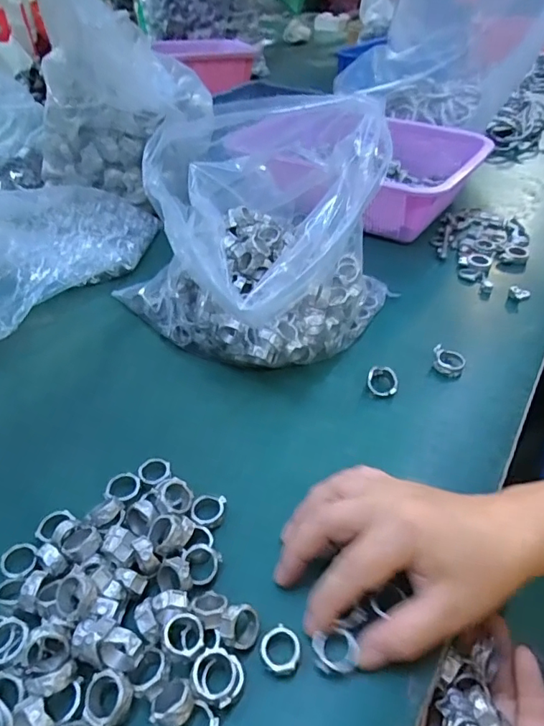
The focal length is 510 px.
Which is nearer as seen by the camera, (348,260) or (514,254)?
(348,260)

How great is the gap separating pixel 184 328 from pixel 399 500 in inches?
9.88

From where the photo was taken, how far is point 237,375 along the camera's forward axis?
0.435 metres

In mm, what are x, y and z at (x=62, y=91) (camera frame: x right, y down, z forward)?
(-238, -307, 575)

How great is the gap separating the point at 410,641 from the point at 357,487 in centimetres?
8.5

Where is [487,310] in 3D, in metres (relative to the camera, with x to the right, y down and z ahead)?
(0.214, -0.052, 0.500)

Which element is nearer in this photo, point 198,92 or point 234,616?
point 234,616

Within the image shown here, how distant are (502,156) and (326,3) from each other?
7.076 feet

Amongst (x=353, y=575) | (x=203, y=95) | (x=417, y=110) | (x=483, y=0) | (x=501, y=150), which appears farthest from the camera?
(x=483, y=0)

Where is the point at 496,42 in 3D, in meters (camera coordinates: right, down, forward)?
(0.538, -0.767, 1.206)

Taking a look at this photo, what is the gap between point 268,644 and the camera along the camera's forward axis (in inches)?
10.51

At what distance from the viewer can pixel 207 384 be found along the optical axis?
426mm

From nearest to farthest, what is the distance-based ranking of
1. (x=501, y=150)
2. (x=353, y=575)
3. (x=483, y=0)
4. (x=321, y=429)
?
(x=353, y=575)
(x=321, y=429)
(x=501, y=150)
(x=483, y=0)

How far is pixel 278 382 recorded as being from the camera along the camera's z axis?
16.88 inches

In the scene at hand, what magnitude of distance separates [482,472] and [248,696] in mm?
212

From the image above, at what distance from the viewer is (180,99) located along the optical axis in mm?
566

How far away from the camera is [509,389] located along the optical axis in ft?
1.361

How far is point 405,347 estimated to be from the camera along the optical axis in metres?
0.459

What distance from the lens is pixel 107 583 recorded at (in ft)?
0.909

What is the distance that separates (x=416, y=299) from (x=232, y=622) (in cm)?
36.4

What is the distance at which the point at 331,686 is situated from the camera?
257 mm

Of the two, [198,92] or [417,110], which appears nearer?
[198,92]

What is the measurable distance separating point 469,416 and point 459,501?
13.1 cm
